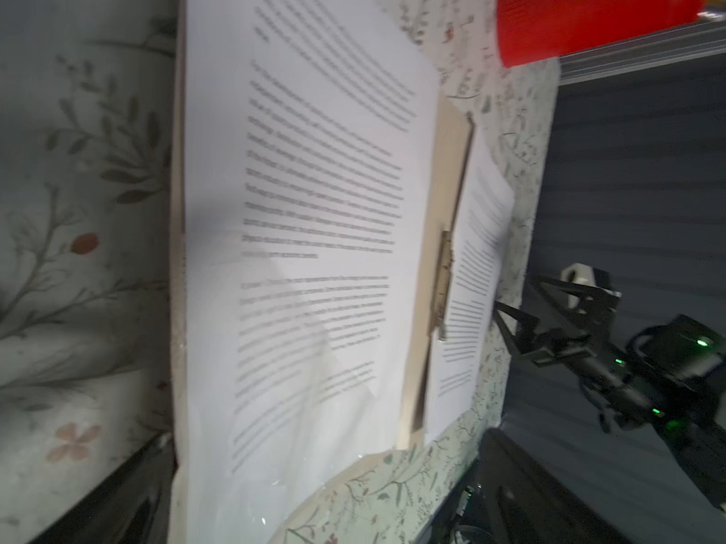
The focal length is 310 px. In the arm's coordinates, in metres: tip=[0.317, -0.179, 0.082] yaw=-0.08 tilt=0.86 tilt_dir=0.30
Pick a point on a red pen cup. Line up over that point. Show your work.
Red pen cup: at (588, 22)
Going straight down, the gripper lands at: (216, 372)
Gap right in the picture ≈ 0.351 m
Gap up in the picture ≈ 0.234 m
Picture right, in the arm's axes = (cos(yaw), sin(yaw)) = (cos(-0.08), sin(-0.08)) = (0.997, -0.080)
Picture up, in the arm's axes = (-sin(yaw), cos(yaw)) = (0.080, 0.997)
Move = gap right × picture right + gap up × picture up = 0.351 × (0.997, -0.080) + 0.234 × (0.080, 0.997) = (0.369, 0.205) m
New position = tip + move = (0.317, -0.179) + (0.369, 0.205) = (0.686, 0.026) m
Distance to move = √(0.369² + 0.205²) = 0.422 m
Lined up to begin with (within 0.02 m)? 0.422 ≥ 0.02, so no
